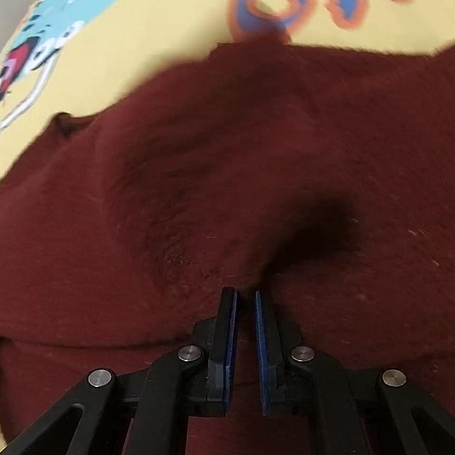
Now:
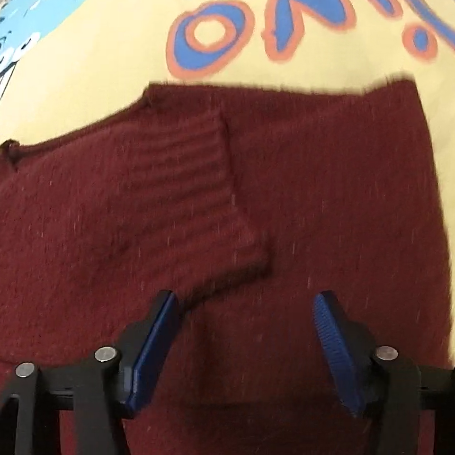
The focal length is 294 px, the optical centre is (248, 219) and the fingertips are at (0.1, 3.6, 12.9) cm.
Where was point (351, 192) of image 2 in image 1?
[443, 142]
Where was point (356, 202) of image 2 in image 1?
[449, 152]
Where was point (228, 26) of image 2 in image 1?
out of view
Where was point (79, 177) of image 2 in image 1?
[145, 137]
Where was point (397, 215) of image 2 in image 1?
out of view
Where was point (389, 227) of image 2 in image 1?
out of view
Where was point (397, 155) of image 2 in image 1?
out of view
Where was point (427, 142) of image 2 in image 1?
out of view
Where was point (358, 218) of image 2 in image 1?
[453, 168]
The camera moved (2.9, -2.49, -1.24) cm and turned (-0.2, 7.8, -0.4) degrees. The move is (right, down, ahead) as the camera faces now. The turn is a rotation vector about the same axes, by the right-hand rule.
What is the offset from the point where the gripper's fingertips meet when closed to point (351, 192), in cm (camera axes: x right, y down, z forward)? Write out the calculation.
Match in image 1: (443, 142)
Lens distortion: too large to triangulate
Depth by eye ≈ 14.6 cm
Right of the camera ≈ 5.3 cm
Down from the camera ≈ -1.4 cm
From the fingertips = (right, down, depth) - fingertips = (5.3, -1.4, 14.6) - (0.1, 3.6, 12.9) = (5.2, -5.0, 1.7) cm
Between the fingers? no
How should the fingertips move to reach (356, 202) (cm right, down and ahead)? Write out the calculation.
Match in image 1: (449, 152)
Lens distortion: too large to triangulate
Depth by eye ≈ 14.5 cm
Right of the camera ≈ 5.6 cm
Down from the camera ≈ -0.9 cm
From the fingertips = (right, down, depth) - fingertips = (5.6, -0.9, 14.5) - (0.1, 3.6, 12.9) = (5.5, -4.5, 1.6) cm
Between the fingers? no
